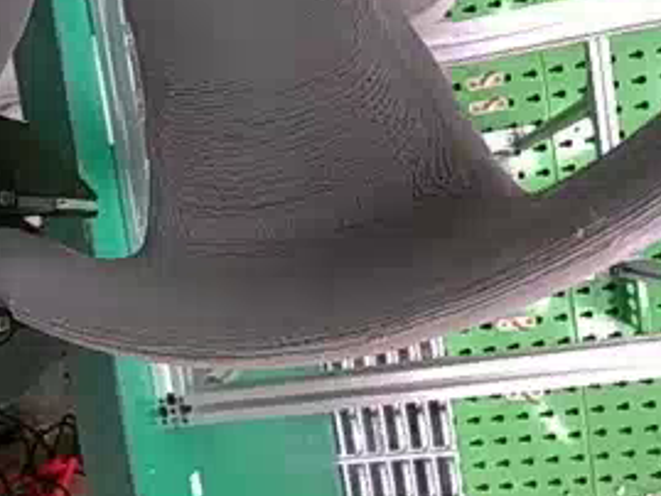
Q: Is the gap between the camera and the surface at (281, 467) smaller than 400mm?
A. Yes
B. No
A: B. No
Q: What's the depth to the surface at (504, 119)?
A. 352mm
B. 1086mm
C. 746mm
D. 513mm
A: B. 1086mm
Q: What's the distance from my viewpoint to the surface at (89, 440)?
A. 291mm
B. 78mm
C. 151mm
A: A. 291mm
